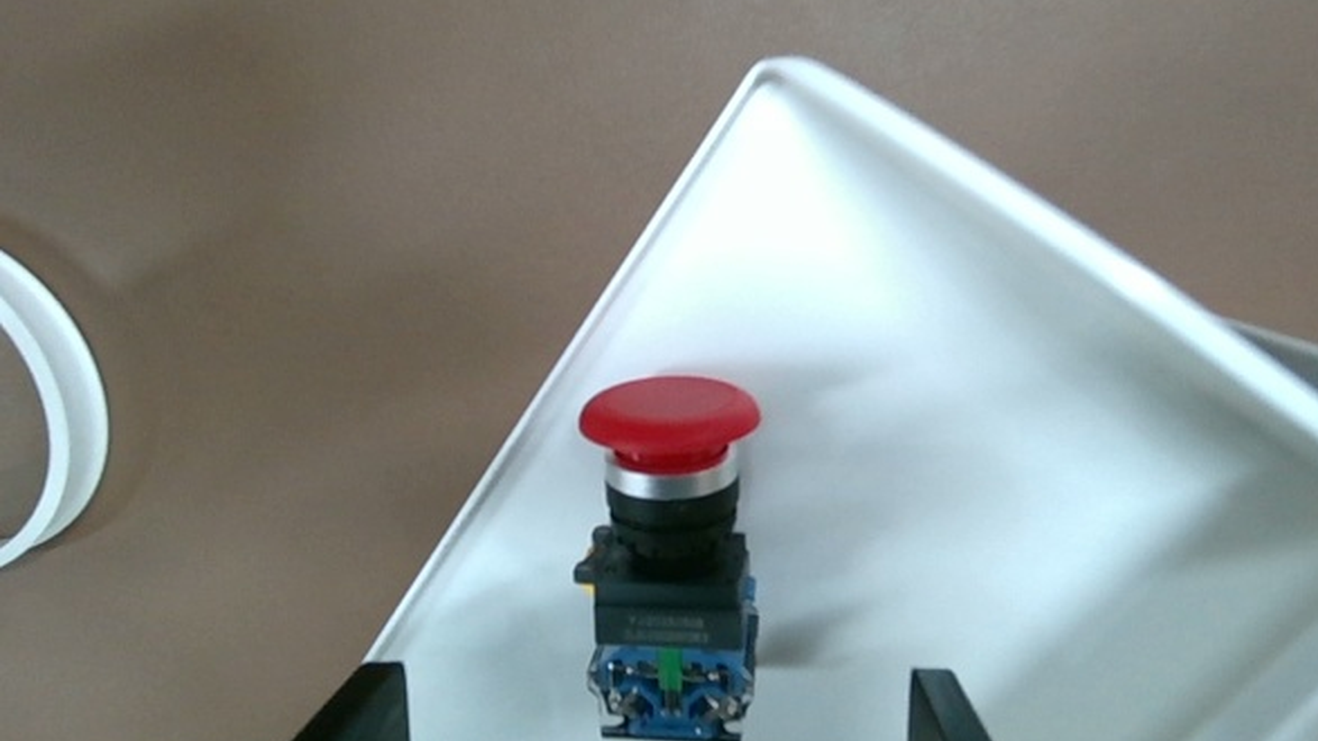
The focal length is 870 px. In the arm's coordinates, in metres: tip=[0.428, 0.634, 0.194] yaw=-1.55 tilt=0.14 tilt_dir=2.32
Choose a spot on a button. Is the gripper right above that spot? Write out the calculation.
Button: at (667, 533)
Where the gripper would land: (687, 619)
Error right in the image ≈ -0.003 m
Error up in the image ≈ 0.022 m
Image right, in the arm's axes = (cos(yaw), sin(yaw)) = (cos(-1.55), sin(-1.55)) = (0.021, -1.000)
Image up, in the arm's axes = (-sin(yaw), cos(yaw)) = (1.000, 0.021)
Move = error right × image right + error up × image up = -0.003 × (0.021, -1.000) + 0.022 × (1.000, 0.021) = (0.022, 0.003) m
Target = tip + move = (0.428, 0.634) + (0.022, 0.003) = (0.450, 0.637) m
Distance to move = √(0.022² + 0.003²) = 0.022 m
Lined up (within 0.02 m)? 0.022 ≥ 0.02, so no
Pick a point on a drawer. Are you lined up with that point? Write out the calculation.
Drawer: at (966, 510)
Where the gripper would land: (687, 619)
Error right in the image ≈ 0.066 m
Error up in the image ≈ 0.013 m
Image right, in the arm's axes = (cos(yaw), sin(yaw)) = (cos(-1.55), sin(-1.55)) = (0.021, -1.000)
Image up, in the arm's axes = (-sin(yaw), cos(yaw)) = (1.000, 0.021)
Move = error right × image right + error up × image up = 0.066 × (0.021, -1.000) + 0.013 × (1.000, 0.021) = (0.014, -0.066) m
Target = tip + move = (0.428, 0.634) + (0.014, -0.066) = (0.442, 0.568) m
Distance to move = √(0.014² + (-0.066)²) = 0.067 m
Lined up (within 0.02 m)? 0.067 ≥ 0.02, so no
